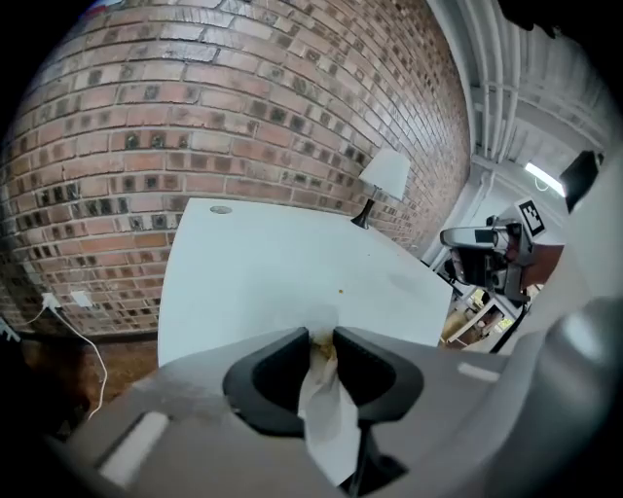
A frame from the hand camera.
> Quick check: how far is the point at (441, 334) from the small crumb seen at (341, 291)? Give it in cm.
25.0
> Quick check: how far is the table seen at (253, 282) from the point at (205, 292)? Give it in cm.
6.6
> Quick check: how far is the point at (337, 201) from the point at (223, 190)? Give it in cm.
49.0
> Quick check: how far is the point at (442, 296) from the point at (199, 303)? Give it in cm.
59.9
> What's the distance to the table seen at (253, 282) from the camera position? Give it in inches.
8.0
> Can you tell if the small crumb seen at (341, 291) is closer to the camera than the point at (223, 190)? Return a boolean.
true
